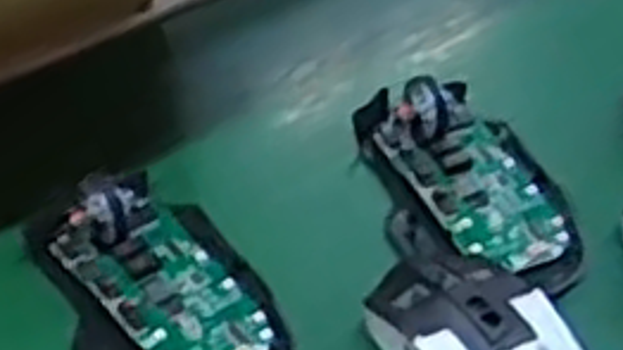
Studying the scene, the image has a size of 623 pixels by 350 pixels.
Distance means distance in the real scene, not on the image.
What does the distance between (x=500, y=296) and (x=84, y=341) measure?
0.149 m

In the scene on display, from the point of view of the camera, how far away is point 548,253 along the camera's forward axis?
21.54 inches

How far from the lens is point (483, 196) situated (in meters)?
0.568

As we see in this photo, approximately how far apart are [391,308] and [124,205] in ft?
0.347

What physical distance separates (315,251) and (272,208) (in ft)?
0.120

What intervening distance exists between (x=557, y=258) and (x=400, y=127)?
8.4 cm

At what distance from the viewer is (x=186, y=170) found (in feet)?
2.066

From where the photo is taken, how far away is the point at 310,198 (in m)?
0.589

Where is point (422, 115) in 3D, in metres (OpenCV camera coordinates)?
(0.045, -0.024, 0.581)

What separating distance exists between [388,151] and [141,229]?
0.108 meters

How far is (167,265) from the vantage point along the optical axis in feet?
1.745

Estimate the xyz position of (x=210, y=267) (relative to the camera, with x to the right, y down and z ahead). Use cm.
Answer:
(-3.8, 3.5, 53.3)

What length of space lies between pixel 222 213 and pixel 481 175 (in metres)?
0.110

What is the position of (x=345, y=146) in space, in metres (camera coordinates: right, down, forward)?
(0.015, -0.012, 0.605)

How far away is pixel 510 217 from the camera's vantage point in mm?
561

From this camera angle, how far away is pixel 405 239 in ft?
1.834

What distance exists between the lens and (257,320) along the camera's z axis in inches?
20.24

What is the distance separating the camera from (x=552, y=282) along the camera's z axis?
552mm
